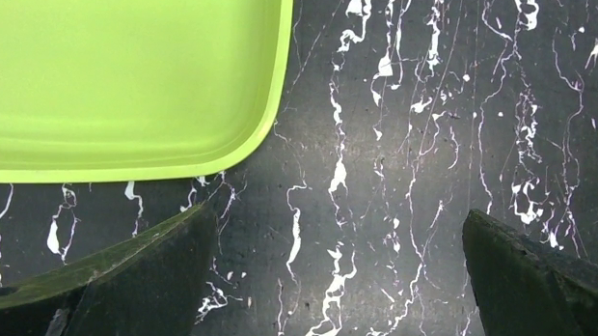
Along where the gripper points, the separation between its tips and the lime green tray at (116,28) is 8.9 inches.
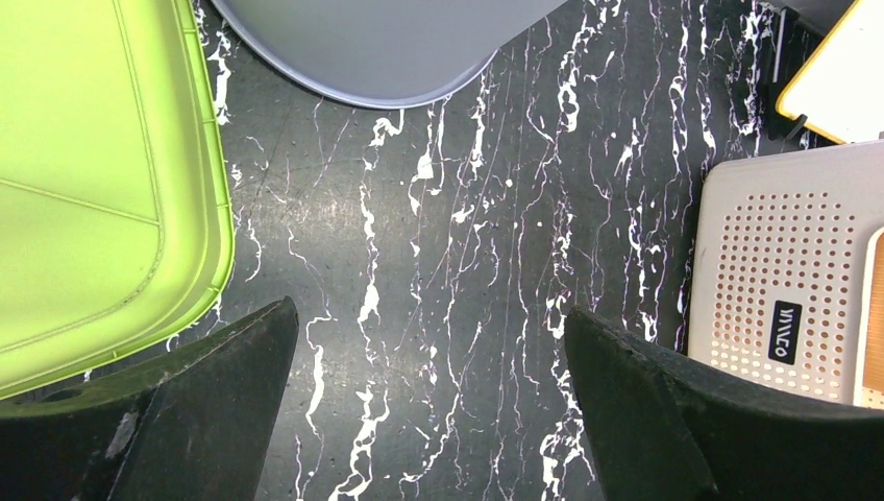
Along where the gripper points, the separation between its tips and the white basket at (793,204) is 8.9 inches.
